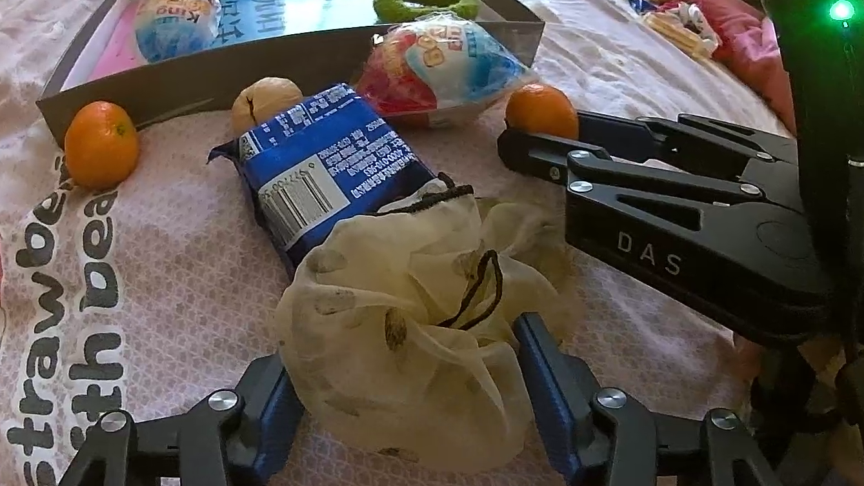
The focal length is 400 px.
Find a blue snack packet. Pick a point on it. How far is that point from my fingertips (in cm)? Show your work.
Where the fingertips would meet: at (421, 322), depth ≈ 13.1 cm
Blue snack packet: at (325, 161), depth ≈ 13.3 cm
Forward = object depth - fingertip depth = 13.3 - 13.1 = 0.2 cm
Right of the fingertips ≈ -3.3 cm
Down from the fingertips ≈ -5.4 cm
Total distance = √(forward² + right² + down²) = √(0.2² + (-3.3)² + (-5.4)²) = 6.3 cm
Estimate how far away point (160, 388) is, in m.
0.10
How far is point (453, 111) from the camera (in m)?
0.17
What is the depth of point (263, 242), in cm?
13.7
